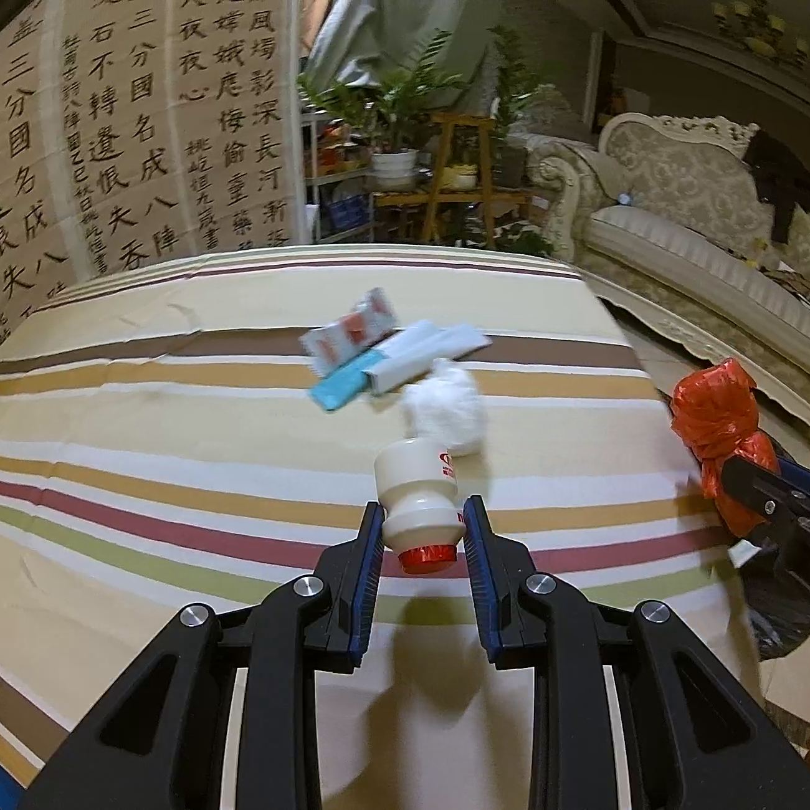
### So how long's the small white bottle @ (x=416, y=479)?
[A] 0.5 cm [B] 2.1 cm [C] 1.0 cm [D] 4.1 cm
D

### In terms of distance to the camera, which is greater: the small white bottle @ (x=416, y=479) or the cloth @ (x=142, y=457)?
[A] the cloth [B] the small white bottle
A

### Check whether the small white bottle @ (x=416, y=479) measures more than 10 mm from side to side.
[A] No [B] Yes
B

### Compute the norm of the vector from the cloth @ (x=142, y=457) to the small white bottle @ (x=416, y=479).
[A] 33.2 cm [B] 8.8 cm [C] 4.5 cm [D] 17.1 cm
D

